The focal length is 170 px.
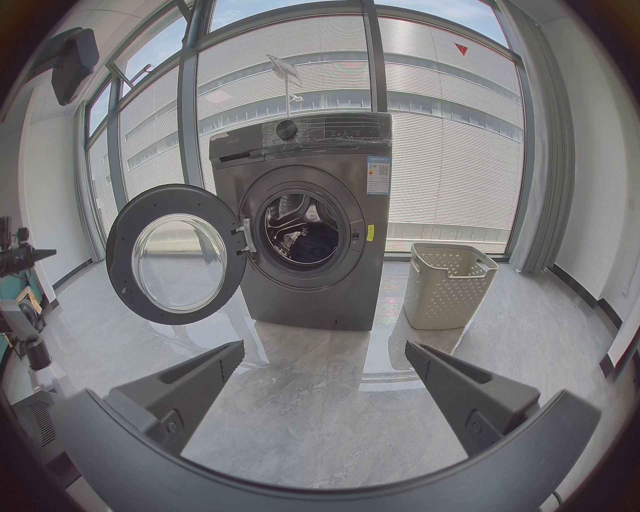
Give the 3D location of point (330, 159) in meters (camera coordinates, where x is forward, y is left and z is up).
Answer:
(0.452, -0.026, 0.271)

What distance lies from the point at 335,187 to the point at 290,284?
0.40m

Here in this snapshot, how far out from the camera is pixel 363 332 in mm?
749

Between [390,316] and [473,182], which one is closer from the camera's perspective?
[390,316]

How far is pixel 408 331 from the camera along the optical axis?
0.73 metres

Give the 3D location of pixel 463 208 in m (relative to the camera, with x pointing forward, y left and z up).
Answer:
(1.130, -1.161, 0.382)

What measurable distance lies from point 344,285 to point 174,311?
0.60m

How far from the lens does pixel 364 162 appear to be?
1.452 ft

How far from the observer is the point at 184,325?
76.8cm

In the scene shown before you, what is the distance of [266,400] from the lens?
1.562ft

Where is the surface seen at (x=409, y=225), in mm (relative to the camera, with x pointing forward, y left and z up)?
(1262, -697, 237)

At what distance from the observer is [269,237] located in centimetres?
65.2

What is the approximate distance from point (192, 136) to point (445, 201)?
2.12m

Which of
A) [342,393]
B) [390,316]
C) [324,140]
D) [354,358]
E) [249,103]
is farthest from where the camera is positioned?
[249,103]

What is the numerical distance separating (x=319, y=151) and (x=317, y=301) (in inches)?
21.36

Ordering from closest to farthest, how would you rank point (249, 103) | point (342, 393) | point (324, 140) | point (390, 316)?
1. point (324, 140)
2. point (342, 393)
3. point (390, 316)
4. point (249, 103)

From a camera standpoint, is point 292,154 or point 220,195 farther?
point 220,195

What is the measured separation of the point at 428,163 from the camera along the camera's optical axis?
102.2 centimetres

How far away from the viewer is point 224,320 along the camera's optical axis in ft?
2.71

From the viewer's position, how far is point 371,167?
17.61 inches

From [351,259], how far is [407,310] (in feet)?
1.53

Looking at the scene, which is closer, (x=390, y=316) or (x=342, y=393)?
(x=342, y=393)

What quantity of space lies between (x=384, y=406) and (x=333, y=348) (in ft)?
1.01
